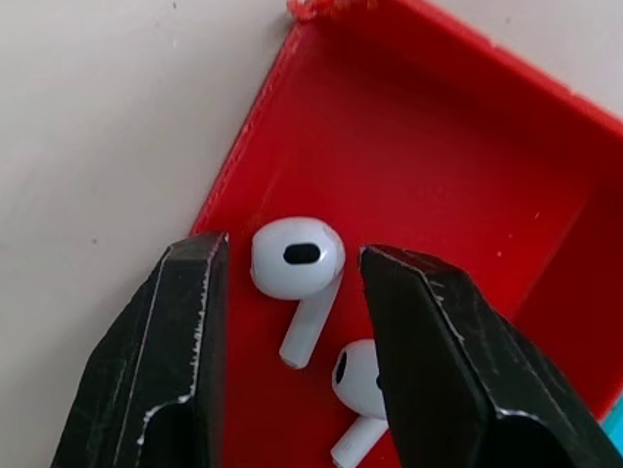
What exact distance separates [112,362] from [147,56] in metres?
0.051

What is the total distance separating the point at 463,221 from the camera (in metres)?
0.109

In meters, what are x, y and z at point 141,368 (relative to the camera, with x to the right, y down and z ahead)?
(-0.019, 0.015, 0.062)

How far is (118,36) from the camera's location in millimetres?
90

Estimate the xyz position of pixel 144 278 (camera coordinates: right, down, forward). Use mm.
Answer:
(-29, 8, 100)

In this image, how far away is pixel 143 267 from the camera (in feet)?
0.326

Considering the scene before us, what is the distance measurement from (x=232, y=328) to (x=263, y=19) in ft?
0.177

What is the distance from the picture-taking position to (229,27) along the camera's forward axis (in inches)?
3.66

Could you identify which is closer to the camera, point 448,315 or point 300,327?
point 448,315

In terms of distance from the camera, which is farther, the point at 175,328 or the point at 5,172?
the point at 5,172

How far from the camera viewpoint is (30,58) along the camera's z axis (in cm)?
8.8

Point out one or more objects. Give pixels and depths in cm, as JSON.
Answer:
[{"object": "red tray", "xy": [482, 178], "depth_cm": 10.7}]

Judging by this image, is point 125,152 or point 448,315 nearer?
point 448,315

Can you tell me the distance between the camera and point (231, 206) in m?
0.100

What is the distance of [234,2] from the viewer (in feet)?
0.303

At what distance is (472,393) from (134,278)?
0.060 metres

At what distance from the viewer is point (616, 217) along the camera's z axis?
0.355 ft

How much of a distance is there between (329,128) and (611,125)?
1.66 inches
